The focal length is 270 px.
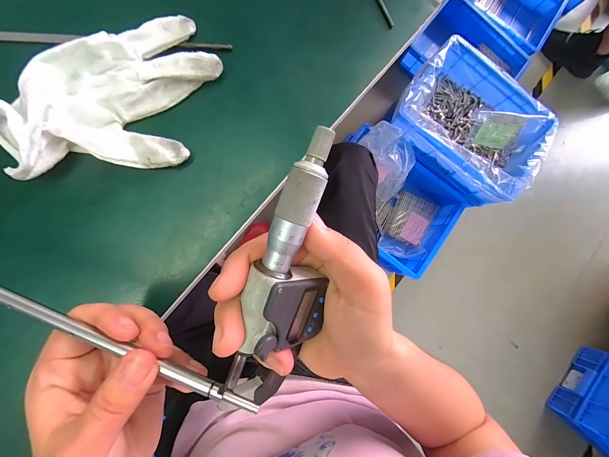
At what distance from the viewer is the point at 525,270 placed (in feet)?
3.873

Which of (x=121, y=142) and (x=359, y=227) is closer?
(x=121, y=142)

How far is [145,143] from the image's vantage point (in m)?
0.209

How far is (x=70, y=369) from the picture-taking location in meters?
0.145

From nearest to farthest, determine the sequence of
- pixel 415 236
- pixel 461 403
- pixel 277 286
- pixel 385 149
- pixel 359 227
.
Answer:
1. pixel 277 286
2. pixel 461 403
3. pixel 359 227
4. pixel 385 149
5. pixel 415 236

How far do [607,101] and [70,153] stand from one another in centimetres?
159.1

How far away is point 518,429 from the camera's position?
3.918 feet

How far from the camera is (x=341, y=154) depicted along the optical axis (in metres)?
0.468

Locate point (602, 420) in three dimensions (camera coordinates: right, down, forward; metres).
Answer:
(0.944, 0.608, 0.845)

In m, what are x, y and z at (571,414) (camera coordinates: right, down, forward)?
(0.903, 0.628, 0.901)

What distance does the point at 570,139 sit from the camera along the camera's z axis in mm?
1235

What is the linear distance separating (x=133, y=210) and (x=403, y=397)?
10.09 inches

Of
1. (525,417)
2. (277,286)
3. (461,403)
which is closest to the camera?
(277,286)

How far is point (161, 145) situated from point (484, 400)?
68.62 inches

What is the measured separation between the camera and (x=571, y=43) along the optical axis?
3.147 ft

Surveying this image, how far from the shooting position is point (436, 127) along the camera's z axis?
0.776 metres

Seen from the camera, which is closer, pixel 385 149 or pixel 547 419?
pixel 385 149

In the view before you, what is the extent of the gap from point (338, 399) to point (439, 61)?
31.54 inches

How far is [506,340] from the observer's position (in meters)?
1.176

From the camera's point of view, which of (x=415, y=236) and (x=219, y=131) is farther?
(x=415, y=236)

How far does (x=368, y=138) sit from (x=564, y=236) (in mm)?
963

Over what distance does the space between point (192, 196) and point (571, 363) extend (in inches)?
57.11

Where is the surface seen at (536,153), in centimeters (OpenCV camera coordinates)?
(62.1, -20.1, 71.5)
